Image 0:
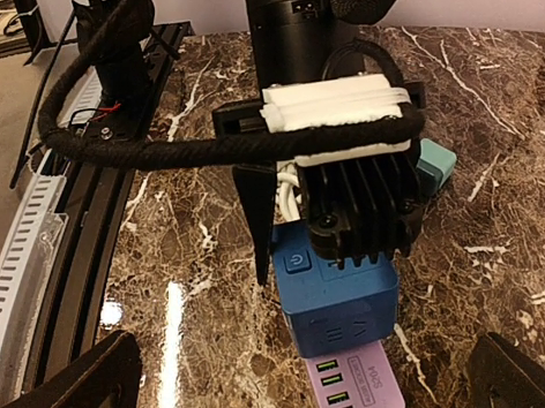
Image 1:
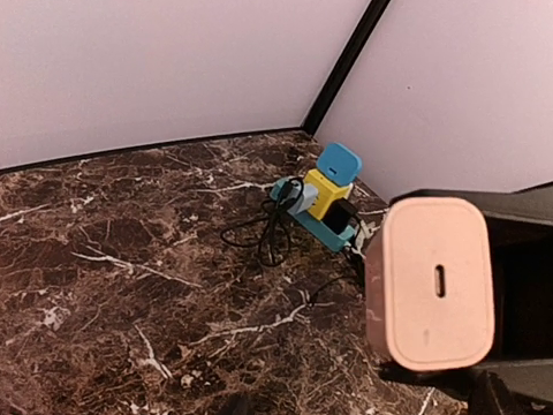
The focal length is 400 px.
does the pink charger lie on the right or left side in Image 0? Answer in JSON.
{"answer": "right"}

